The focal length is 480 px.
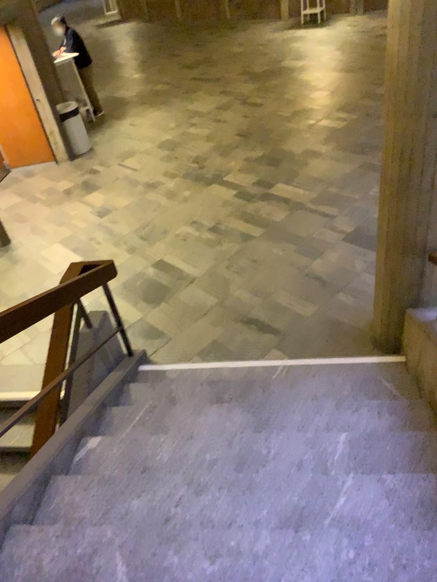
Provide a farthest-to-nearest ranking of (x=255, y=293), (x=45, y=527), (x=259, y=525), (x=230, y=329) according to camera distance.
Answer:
(x=255, y=293) > (x=230, y=329) > (x=45, y=527) > (x=259, y=525)

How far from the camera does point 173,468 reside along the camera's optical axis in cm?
237

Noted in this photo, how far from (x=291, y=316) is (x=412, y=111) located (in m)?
2.03

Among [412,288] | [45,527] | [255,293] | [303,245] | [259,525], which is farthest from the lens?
[303,245]

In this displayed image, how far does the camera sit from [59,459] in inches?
97.5

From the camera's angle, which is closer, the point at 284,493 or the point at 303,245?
the point at 284,493

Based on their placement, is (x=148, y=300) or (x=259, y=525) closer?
(x=259, y=525)

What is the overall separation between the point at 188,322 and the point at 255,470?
208 centimetres

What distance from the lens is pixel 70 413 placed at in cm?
291

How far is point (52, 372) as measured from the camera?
116 inches

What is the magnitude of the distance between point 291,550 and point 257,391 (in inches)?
56.1

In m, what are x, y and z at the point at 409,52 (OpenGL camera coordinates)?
(0.92, 1.12, -2.32)

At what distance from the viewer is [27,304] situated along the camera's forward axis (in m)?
2.41

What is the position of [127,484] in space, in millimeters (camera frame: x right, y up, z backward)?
(-424, -942, -2283)

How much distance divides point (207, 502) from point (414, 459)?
100cm

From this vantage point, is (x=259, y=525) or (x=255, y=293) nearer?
(x=259, y=525)

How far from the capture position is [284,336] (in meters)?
3.91

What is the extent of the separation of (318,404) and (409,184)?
1.37 meters

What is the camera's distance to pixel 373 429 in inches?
101

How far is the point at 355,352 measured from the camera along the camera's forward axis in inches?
144

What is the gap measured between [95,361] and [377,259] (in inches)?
82.8

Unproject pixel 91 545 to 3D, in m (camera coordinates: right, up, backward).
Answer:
(-0.50, -1.02, -1.90)

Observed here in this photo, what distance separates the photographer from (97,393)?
124 inches
